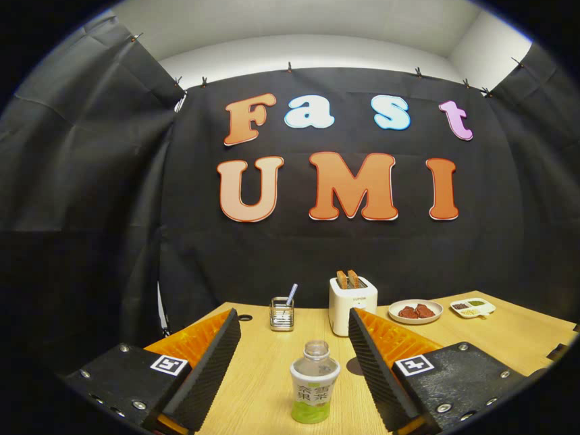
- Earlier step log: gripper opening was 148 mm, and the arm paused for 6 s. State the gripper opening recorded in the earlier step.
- 148 mm
- Judging by depth only, is the spot at x=177, y=205 nearer to the viewer than the small divided dish near x=472, y=306?
- no
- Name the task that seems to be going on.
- Possibly picking up the bottle
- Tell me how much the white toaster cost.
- The photo can't show what the toaster cost, so I can't tell.
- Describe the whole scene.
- A two-jawed gripper with black and orange fingers reaches over a light wooden table, with a small bottle between its jaws. Farther back are a clear container holding a purple-handled item, a white toaster with bread in its slots, a plate of reddish-brown food and a small divided dish. Black cloth hangs behind the table, with large colorful letters on it.
